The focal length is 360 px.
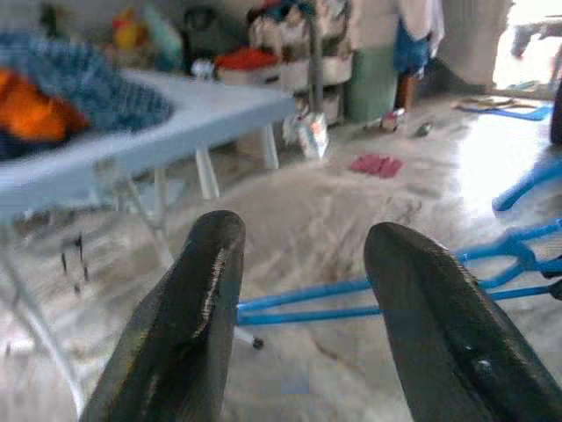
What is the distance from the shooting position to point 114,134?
0.524 metres

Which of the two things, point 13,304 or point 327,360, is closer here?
point 13,304

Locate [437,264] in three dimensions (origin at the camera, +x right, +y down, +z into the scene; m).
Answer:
(0.031, 0.011, 0.073)

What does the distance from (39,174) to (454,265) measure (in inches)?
18.43

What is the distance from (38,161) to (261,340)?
77.1cm

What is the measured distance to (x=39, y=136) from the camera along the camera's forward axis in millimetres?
466

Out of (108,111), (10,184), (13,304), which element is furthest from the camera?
(13,304)

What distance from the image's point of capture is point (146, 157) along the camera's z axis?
500 millimetres

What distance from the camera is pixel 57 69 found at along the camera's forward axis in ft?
1.603

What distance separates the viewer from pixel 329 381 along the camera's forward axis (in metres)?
0.920

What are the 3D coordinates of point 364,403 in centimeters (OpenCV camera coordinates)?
(19.5, 47.4, 86.9)

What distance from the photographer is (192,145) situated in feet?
1.813

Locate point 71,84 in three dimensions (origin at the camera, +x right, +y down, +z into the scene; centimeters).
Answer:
(-29.5, -17.2, 49.0)

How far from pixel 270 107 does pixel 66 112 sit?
0.324 meters

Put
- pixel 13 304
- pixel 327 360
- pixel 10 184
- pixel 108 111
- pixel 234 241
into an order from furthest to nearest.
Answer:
pixel 327 360
pixel 13 304
pixel 108 111
pixel 10 184
pixel 234 241

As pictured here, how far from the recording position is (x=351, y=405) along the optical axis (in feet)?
2.839

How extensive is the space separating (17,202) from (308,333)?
839mm

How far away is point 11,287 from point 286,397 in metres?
0.691

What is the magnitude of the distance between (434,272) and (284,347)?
102.3cm

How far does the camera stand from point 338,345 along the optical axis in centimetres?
101.3

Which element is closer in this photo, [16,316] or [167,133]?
[167,133]

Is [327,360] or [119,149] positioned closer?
[119,149]

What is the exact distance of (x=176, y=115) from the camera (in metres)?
0.605
